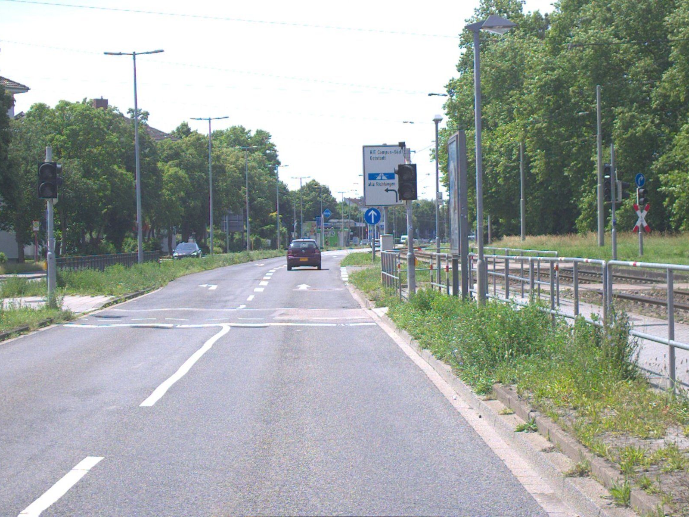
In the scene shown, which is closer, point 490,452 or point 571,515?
point 571,515

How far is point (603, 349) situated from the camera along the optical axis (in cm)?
1206

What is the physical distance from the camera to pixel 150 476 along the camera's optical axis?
30.3ft

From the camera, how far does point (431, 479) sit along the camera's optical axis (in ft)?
30.1

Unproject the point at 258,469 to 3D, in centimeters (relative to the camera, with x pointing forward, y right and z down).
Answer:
(947, -55, 134)

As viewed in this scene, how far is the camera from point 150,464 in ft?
32.5

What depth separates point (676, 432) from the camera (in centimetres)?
931

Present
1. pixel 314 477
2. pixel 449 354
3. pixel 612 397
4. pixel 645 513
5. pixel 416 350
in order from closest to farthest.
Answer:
pixel 645 513 < pixel 314 477 < pixel 612 397 < pixel 449 354 < pixel 416 350

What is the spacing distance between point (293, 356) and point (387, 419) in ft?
20.7

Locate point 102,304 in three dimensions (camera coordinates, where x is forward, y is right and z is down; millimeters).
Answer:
(32254, -5303, 1007)

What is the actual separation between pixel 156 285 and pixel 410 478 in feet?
108

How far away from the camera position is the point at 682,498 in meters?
7.12

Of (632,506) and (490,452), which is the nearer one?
(632,506)

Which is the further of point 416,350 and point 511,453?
point 416,350

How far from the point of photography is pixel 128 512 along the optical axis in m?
8.11

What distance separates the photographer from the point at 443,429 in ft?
37.7

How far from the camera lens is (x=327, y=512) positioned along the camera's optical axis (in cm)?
820

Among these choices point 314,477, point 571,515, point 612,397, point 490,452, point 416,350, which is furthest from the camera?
point 416,350

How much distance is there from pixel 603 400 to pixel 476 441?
973 millimetres

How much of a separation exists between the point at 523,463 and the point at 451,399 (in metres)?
3.81

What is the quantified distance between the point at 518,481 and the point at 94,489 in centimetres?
258

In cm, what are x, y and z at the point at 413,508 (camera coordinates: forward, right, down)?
(815, 38, 137)

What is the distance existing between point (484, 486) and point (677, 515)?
7.29 ft
